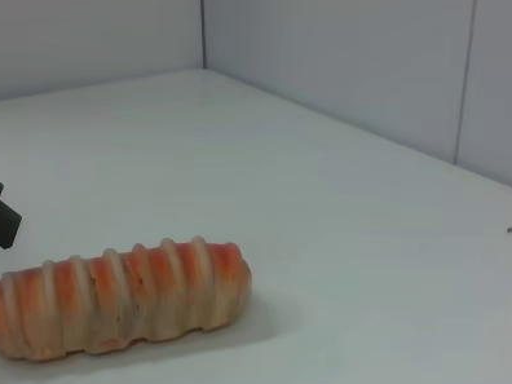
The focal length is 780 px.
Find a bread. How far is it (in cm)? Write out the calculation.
Pixel: (114, 299)
Opposite edges: (103, 253), (122, 349)
Size in pixels = sqrt((122 - 103)^2 + (349 - 253)^2) = 98 px
Actual size: about 5.2 cm
Depth = focal length * actual size / size in pixels = 780 * 5.2 / 98 = 41.4 cm
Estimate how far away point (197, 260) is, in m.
0.409
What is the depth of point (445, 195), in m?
0.565
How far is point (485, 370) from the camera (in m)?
0.374
